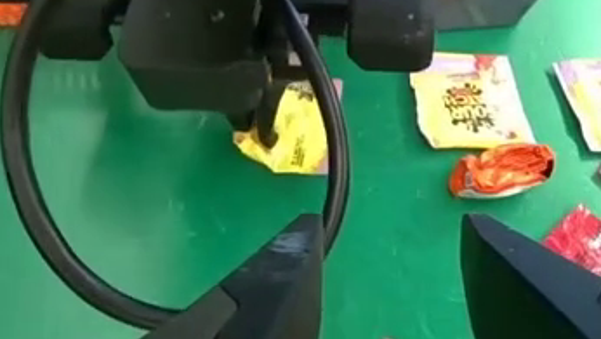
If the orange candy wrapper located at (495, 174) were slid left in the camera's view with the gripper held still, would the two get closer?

yes

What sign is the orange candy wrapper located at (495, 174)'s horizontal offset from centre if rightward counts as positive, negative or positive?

positive

